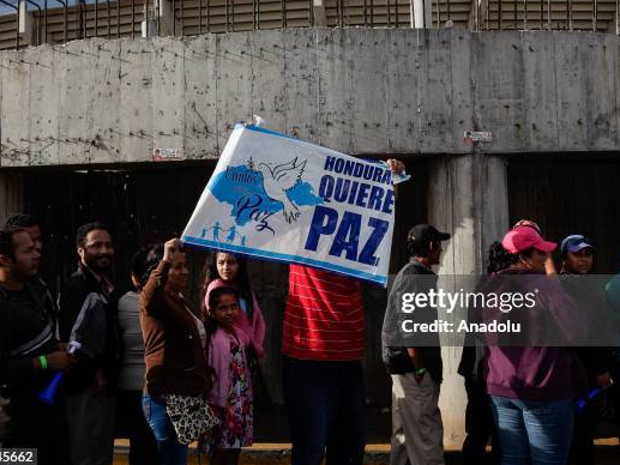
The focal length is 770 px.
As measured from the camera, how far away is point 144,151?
7.09 metres

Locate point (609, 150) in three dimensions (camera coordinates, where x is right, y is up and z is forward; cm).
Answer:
(273, 75, 702)

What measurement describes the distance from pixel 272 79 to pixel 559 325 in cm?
381

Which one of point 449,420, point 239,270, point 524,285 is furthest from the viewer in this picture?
point 449,420

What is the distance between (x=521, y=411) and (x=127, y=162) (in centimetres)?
443

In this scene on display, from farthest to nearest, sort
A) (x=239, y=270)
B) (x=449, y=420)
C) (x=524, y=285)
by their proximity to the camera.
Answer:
(x=449, y=420)
(x=239, y=270)
(x=524, y=285)

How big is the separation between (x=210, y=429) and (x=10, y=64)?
15.3 feet

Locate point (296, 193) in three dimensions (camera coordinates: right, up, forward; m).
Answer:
(-0.08, 0.23, 4.58)

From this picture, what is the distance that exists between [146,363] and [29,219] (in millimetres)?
1412

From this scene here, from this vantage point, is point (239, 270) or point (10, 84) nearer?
point (239, 270)

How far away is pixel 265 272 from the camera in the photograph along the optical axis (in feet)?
31.0

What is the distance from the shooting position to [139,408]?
4.51 m

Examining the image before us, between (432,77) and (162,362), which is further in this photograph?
(432,77)

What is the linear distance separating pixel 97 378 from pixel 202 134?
3.05 meters

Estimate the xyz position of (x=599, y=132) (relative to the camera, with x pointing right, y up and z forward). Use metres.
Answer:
(2.63, 0.91, 7.00)

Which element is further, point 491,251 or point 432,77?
point 432,77

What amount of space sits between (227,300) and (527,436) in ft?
6.40

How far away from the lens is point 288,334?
14.7ft

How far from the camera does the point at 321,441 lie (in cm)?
430

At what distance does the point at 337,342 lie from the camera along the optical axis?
4360mm

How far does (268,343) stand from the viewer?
9272mm

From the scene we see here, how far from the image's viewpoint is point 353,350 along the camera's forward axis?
4.41 m

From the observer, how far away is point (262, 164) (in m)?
4.51
